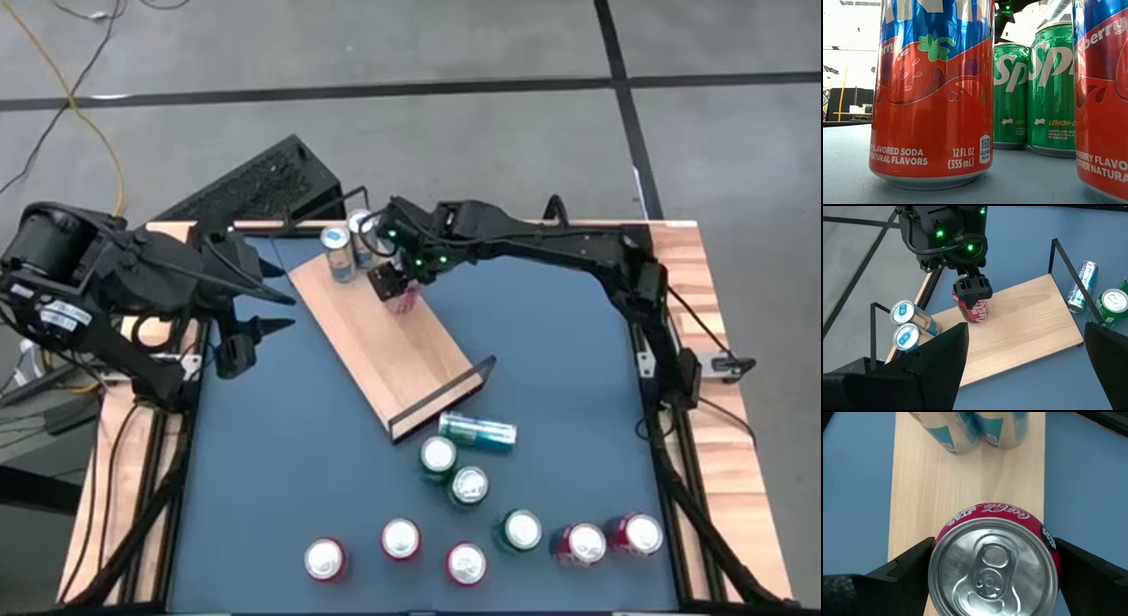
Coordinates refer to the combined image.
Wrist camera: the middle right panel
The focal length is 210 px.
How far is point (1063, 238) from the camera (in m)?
0.67
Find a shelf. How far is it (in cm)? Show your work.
Position in the image: (1024, 316)
Opposite edges: (996, 292), (1022, 364)
Apparent size = √((1022 - 996)² + (364 - 292)²) = 77 px
Physical size ≈ 19.7 cm
Depth = focal length · physical size / apparent size = 210 · 19.7 / 77 = 53.7 cm
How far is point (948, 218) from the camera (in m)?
0.28
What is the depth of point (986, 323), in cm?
53.1
